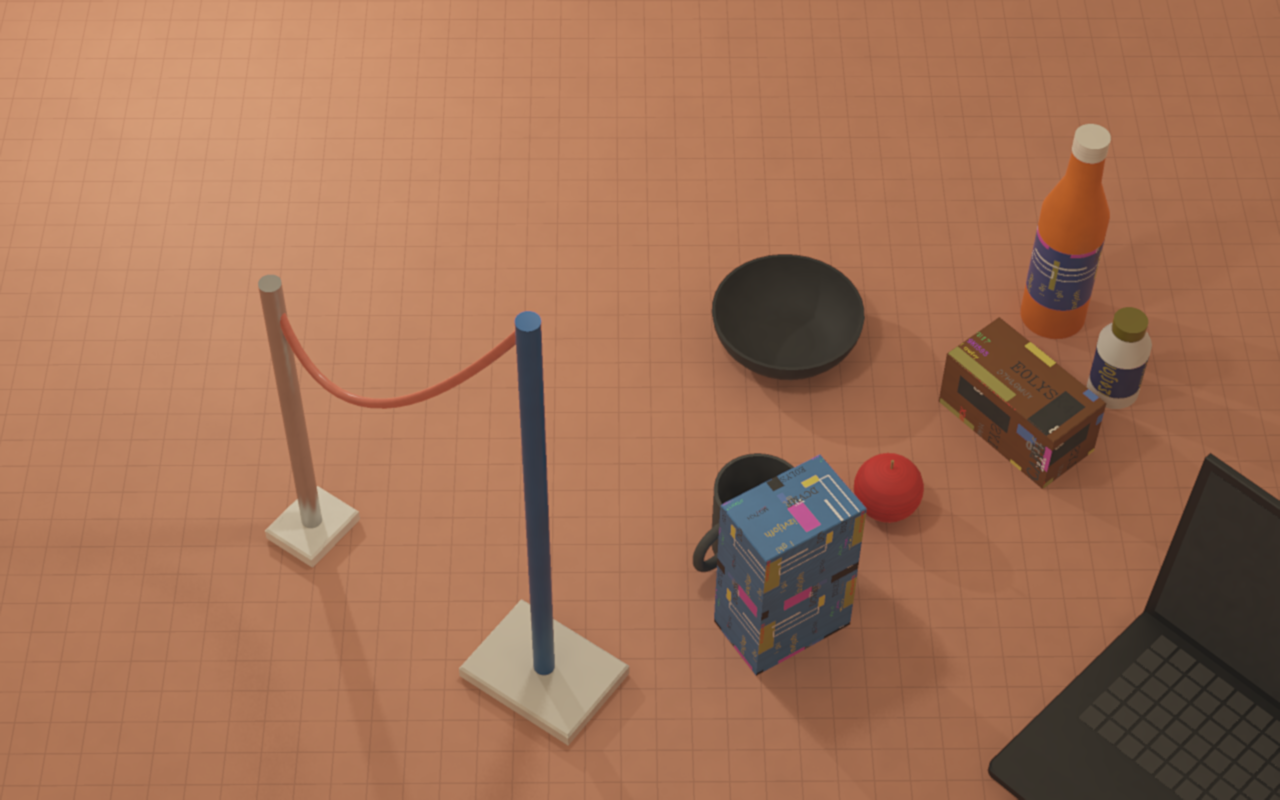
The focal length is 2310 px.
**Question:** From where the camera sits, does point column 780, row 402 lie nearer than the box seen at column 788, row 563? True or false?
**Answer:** False

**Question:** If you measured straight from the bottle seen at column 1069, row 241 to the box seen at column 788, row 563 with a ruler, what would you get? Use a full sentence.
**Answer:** The distance separating the bottle seen at column 1069, row 241 and the box seen at column 788, row 563 is roughly 0.44 metres.

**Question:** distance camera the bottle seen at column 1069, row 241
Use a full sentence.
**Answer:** Looking through the camera, the bottle seen at column 1069, row 241 is about 2.02 metres away.

